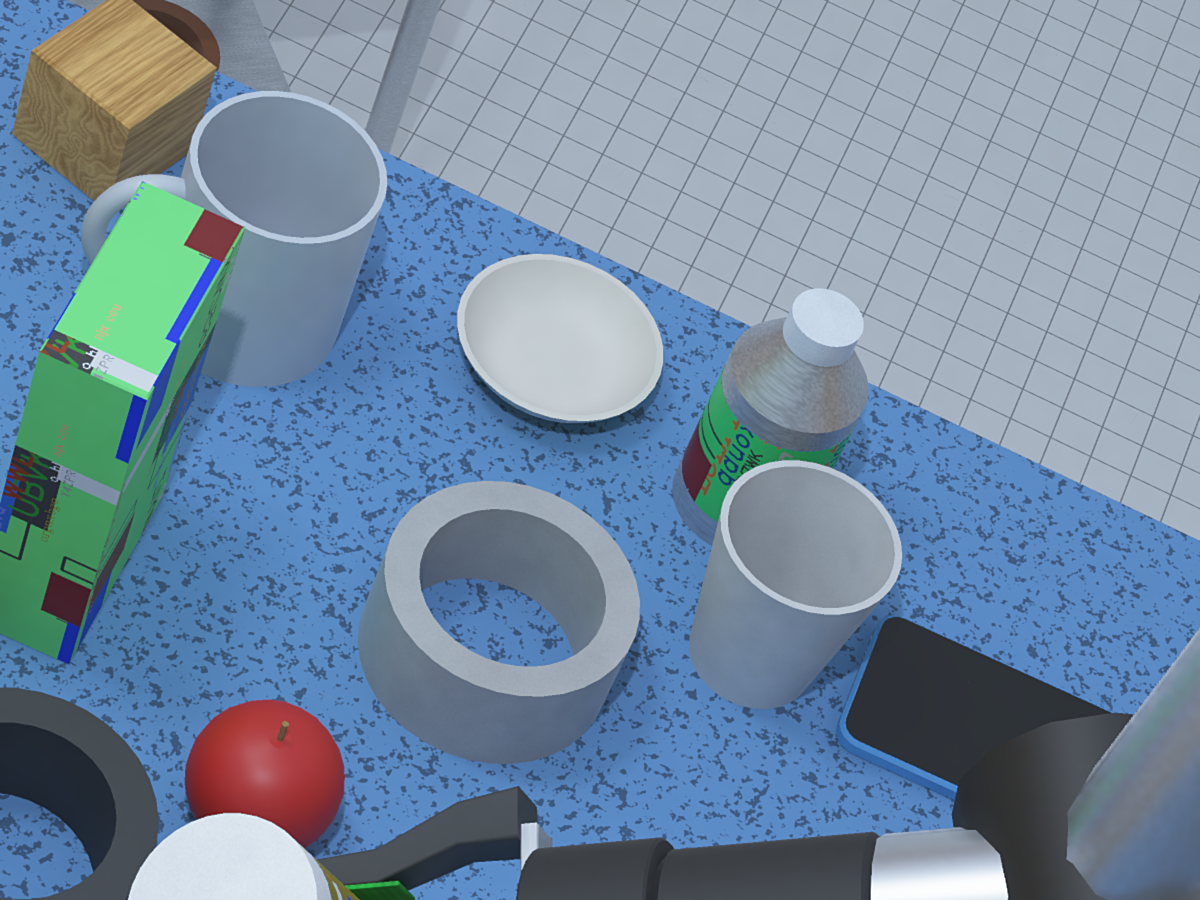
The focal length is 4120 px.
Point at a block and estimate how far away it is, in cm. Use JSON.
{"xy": [112, 97], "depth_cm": 171.4}
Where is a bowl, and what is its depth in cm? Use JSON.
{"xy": [559, 338], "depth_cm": 176.8}
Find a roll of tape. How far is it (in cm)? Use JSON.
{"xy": [525, 560], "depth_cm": 166.9}
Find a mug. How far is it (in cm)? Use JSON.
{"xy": [281, 191], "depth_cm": 173.2}
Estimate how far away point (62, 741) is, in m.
1.526
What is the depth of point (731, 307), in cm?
303.2
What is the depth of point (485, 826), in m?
1.324
